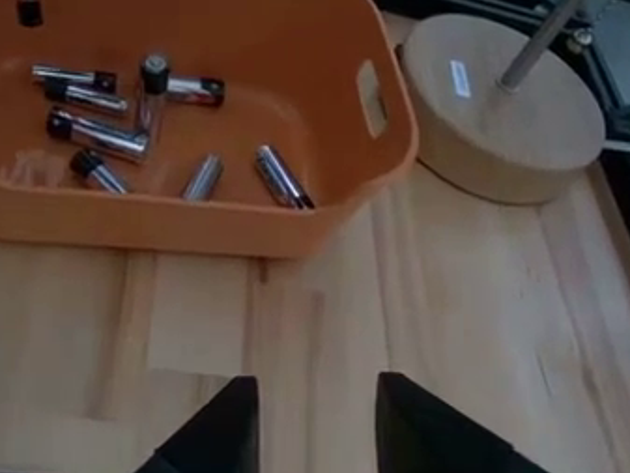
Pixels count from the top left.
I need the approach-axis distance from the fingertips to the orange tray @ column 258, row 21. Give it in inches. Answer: 10.1
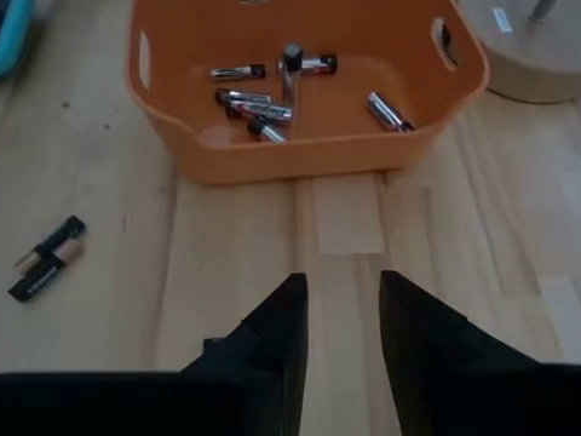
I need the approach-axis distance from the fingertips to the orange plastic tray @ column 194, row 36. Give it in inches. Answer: 9.0
